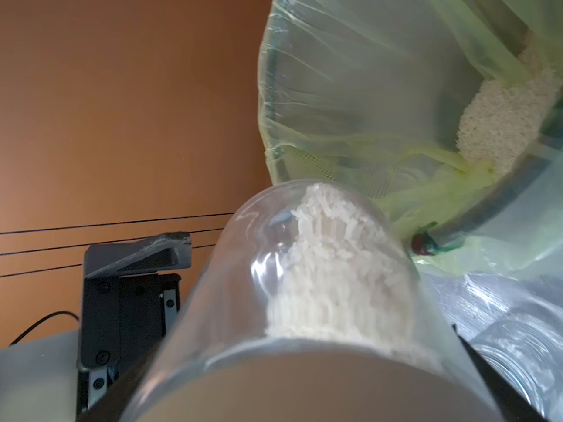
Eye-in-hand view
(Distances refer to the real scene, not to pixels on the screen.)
- Give me the direct distance from point x=548, y=2 to point x=470, y=387. Use a full sentence.
- The Euclidean distance from point x=548, y=2 to point x=470, y=387 measures 274 mm.
- Pick the nearer of point x=378, y=154 and point x=470, y=387. Use a full sentence.
- In this photo, of point x=378, y=154 and point x=470, y=387, the one closer to the camera is point x=470, y=387.
- Taking depth into account, what's the distance between point x=43, y=146 and point x=559, y=377? Use a full sentence.
- Point x=43, y=146 and point x=559, y=377 are 764 mm apart.
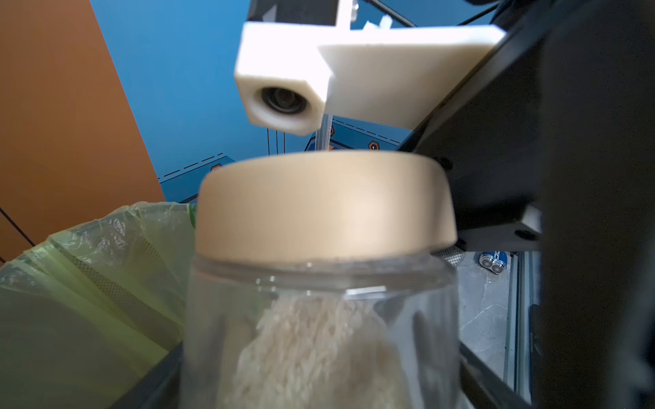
- Give me the direct distance from point x=187, y=184 to point x=433, y=105. Use a full sentence.
- The Euclidean distance from point x=187, y=184 to point x=433, y=105 measures 596 mm.
- Pick the nearer of point x=262, y=60 and point x=187, y=184. Use a full sentence.
- In this photo, of point x=262, y=60 and point x=187, y=184, the one closer to the camera is point x=262, y=60.
- Taking depth into account, what's the distance between point x=455, y=91 and point x=222, y=108? Use a full sentence.
- Point x=455, y=91 and point x=222, y=108 are 581 mm apart.
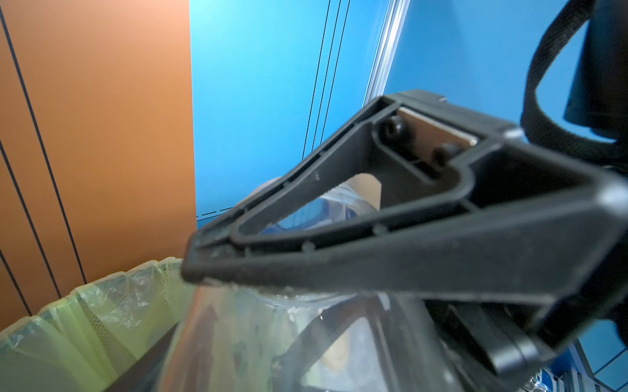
- Give me the direct distance from point x=290, y=96 to point x=82, y=239. Use a full sentence.
- The Euclidean distance from point x=290, y=96 to point x=82, y=239 measures 502 mm.
- Pick the nearer of point x=82, y=239 and point x=290, y=96. Use a full sentence.
- In this photo, of point x=82, y=239 and point x=290, y=96, the one closer to the camera is point x=82, y=239.
- Taking depth into account, what's the distance between point x=498, y=47 and point x=111, y=158? Use a full sentence.
- Point x=498, y=47 and point x=111, y=158 are 861 mm apart.
